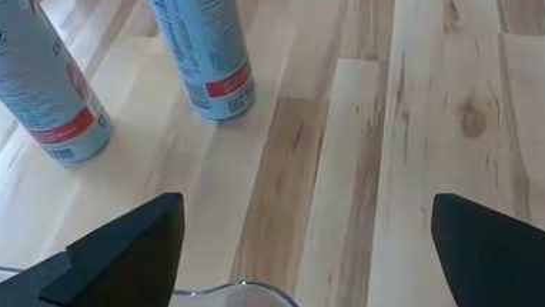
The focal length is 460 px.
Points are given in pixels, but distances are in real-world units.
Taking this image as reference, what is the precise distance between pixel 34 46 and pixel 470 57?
1.086ft

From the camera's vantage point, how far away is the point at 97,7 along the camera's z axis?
492 mm

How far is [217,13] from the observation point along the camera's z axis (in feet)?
0.967

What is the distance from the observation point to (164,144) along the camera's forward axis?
374 mm

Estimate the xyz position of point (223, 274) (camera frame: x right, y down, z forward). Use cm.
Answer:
(-3.2, 7.9, 30.6)

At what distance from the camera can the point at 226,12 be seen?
300 millimetres

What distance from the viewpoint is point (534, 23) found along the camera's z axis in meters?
0.398

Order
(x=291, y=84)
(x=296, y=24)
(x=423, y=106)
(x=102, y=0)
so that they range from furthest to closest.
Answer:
(x=102, y=0)
(x=296, y=24)
(x=291, y=84)
(x=423, y=106)

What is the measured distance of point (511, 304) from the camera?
8.0 cm

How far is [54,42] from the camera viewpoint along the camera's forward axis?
0.304m

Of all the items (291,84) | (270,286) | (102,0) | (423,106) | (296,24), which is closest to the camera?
(270,286)

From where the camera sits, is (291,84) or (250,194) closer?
(250,194)

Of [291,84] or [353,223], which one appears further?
[291,84]

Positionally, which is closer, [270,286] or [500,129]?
[270,286]

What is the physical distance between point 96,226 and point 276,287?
0.464 ft

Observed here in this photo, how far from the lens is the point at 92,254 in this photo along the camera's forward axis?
0.239 ft

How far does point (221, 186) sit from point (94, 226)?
9.7cm

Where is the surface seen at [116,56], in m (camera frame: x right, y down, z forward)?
(-0.151, -0.094, 0.443)

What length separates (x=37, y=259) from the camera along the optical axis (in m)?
0.330

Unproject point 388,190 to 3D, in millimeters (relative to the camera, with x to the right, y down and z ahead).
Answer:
(81, 26, 325)

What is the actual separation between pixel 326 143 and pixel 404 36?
135 millimetres

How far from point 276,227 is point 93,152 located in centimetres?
16.4

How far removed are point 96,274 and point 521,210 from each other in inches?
11.99
